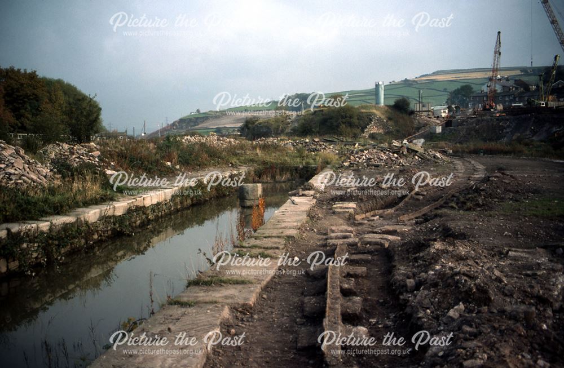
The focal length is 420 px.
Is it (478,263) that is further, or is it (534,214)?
(534,214)

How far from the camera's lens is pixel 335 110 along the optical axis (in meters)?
37.3

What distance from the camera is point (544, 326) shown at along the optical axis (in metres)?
2.82

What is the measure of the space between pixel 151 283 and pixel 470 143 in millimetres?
27404

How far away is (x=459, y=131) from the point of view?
34469 mm

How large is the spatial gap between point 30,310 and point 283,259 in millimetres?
3434

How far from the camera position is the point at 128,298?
19.2 ft

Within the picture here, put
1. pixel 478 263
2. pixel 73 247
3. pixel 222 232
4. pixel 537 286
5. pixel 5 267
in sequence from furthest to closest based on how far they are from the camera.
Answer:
1. pixel 222 232
2. pixel 73 247
3. pixel 5 267
4. pixel 478 263
5. pixel 537 286

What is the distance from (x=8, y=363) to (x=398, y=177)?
10.5 metres

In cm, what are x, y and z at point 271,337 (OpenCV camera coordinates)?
(-9, 134, 369)

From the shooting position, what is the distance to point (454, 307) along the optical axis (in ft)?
11.2

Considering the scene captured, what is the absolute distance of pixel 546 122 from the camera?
28828 mm

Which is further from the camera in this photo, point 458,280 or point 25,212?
point 25,212

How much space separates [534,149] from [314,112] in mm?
20319

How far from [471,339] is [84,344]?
12.4ft

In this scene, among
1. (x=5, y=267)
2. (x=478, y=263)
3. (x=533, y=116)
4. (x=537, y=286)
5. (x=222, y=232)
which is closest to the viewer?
(x=537, y=286)

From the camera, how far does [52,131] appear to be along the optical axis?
1530 cm

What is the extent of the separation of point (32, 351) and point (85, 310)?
1.12 meters

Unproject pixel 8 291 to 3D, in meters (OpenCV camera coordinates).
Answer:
(-3.91, 1.53, 6.05)

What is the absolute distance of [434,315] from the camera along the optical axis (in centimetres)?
350

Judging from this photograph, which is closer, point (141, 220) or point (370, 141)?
point (141, 220)

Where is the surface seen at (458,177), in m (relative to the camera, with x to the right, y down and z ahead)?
(5.49, -0.21, 13.17)

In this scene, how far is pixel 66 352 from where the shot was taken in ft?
14.0
